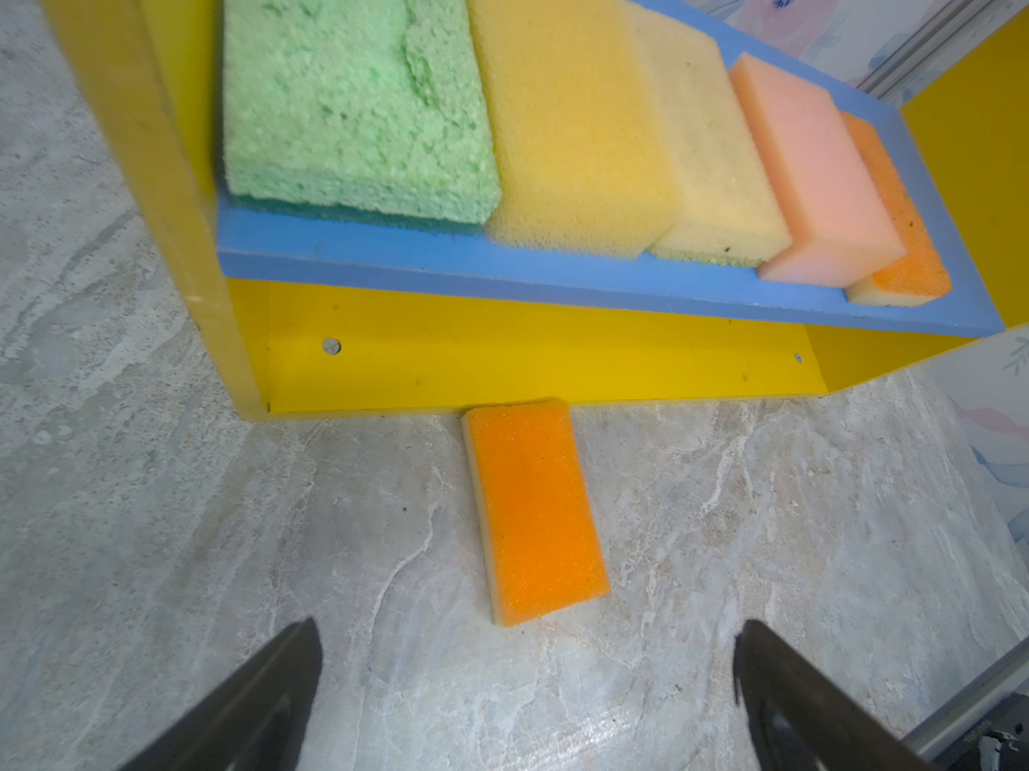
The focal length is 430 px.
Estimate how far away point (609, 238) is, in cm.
15.6
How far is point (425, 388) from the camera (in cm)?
25.8
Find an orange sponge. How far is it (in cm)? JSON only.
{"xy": [907, 282], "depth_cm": 23.0}
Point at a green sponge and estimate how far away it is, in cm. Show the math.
Position in the image: (353, 100)
Opposite edges: (223, 111), (487, 111)
Apparent size = 487 - 223 = 264 px
Real size: about 6.9 cm
Distance from the camera = focal length * real size / apparent size = 430 * 6.9 / 264 = 11.2 cm
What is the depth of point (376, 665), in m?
0.215
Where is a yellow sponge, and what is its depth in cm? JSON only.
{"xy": [731, 229], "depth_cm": 17.2}
